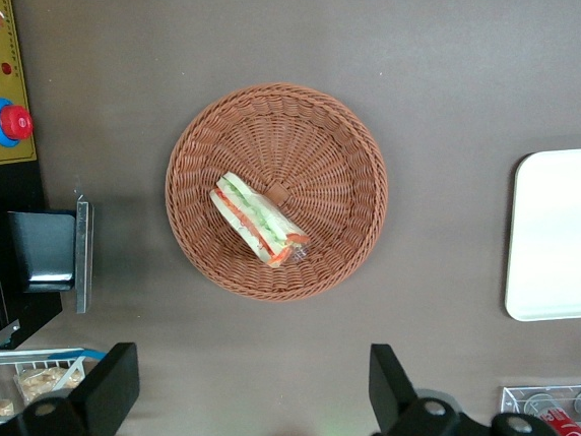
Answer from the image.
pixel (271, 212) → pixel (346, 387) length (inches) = 14.0
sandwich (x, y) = (257, 221)
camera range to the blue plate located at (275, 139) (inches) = No blue plate in view
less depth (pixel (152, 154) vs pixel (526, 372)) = pixel (152, 154)
